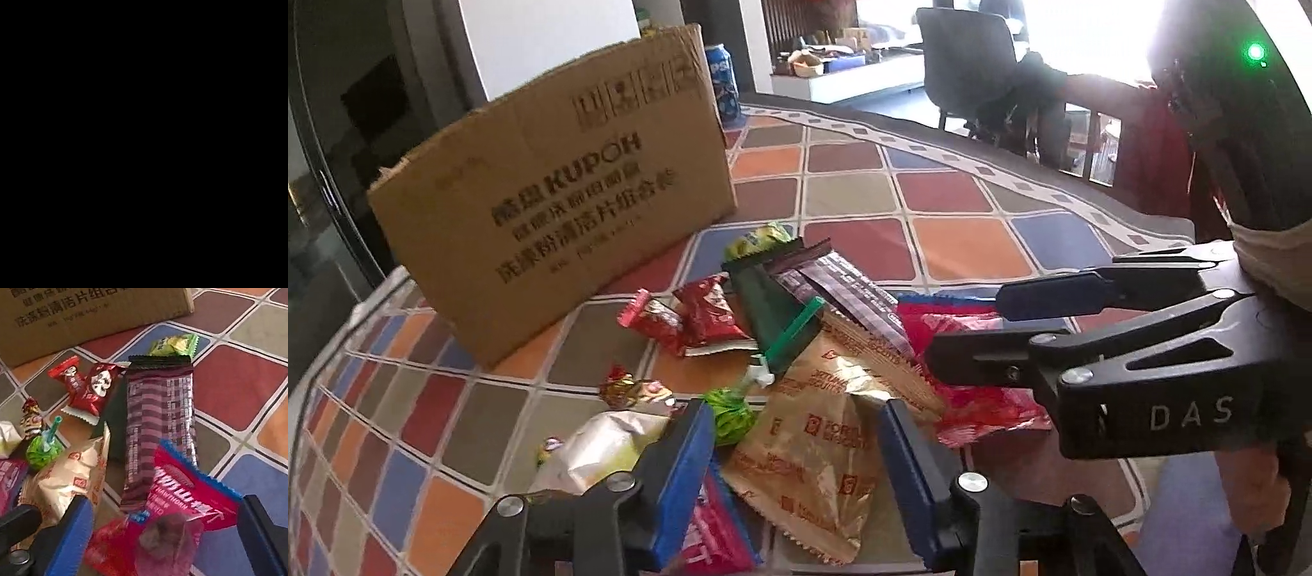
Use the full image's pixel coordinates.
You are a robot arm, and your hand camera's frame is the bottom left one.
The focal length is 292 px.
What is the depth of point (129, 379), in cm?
19.3
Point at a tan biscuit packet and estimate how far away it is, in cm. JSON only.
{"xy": [71, 479], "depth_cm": 14.0}
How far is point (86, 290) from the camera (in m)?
0.246
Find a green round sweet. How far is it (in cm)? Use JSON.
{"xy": [37, 452], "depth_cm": 18.0}
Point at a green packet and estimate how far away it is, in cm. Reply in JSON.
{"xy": [173, 345], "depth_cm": 22.3}
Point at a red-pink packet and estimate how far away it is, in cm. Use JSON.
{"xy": [161, 550], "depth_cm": 11.7}
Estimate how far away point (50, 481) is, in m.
0.135
